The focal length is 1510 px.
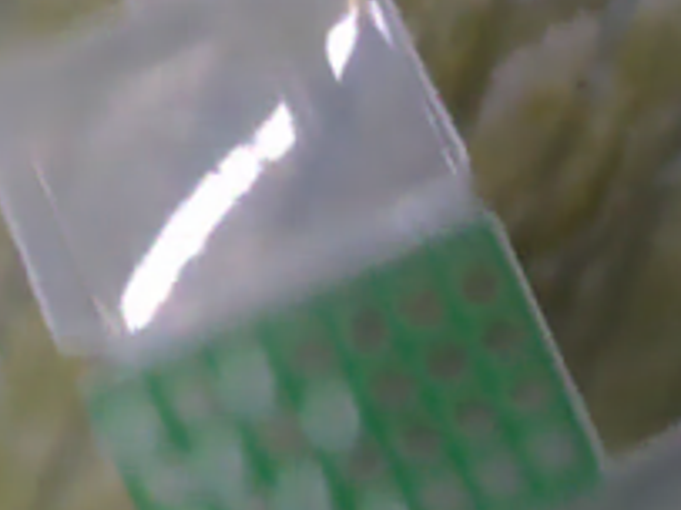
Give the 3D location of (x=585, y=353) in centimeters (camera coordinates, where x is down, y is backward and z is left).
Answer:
(3.6, -54.5, -8.9)

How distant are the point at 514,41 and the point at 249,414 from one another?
0.626 feet

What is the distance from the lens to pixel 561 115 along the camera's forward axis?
21.14 inches

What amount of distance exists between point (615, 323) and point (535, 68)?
0.316ft

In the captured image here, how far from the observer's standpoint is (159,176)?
545mm

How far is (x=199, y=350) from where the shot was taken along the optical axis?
41.3 cm

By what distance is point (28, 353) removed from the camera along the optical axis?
0.556m

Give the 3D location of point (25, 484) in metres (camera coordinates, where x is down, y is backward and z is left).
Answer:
(0.083, -0.561, 0.112)

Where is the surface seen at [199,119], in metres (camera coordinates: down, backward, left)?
(-0.047, -0.542, 0.048)

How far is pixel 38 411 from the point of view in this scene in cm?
55.8

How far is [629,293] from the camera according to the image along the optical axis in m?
0.542

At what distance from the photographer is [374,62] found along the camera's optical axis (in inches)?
21.06

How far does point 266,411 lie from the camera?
0.412m

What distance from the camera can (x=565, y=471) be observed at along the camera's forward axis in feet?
1.372
